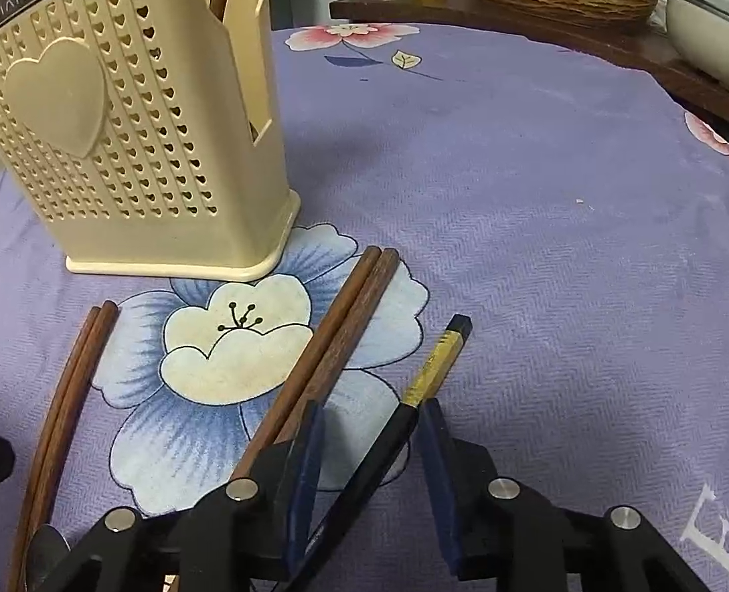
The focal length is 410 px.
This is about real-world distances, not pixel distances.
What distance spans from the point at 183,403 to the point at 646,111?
370 millimetres

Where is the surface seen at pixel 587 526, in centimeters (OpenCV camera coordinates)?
(4.5, 4.6, 6.4)

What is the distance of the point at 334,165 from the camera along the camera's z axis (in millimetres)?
224

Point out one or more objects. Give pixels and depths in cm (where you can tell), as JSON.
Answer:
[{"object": "gold band", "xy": [424, 381]}, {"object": "cream perforated utensil holder", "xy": [128, 120], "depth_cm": 11.4}]

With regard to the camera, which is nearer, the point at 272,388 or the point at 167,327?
the point at 272,388

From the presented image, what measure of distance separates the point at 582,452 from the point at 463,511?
0.199 ft

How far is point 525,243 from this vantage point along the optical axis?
0.559 ft

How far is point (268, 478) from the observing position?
8.2cm

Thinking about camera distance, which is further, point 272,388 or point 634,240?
point 634,240

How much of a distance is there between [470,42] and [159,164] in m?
0.388

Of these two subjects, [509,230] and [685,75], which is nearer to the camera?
[509,230]

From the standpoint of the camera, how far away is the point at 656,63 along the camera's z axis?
1.341 feet

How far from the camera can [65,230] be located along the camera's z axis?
0.165 metres

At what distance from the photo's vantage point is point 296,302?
6.35 inches

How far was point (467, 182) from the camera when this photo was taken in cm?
20.3

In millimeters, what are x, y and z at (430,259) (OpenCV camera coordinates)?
(27, -15, 170)

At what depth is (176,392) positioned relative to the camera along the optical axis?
5.45 inches

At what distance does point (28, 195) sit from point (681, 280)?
310 millimetres
